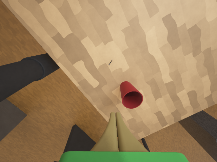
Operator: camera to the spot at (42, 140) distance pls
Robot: Approximately 68.5 inches
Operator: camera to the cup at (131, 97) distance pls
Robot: Approximately 15.1 inches
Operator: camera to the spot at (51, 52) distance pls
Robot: Approximately 13.7 inches
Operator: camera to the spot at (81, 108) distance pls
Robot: Approximately 60.1 inches
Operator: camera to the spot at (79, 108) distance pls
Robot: Approximately 59.9 inches
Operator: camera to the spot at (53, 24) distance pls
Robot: Approximately 12.4 inches
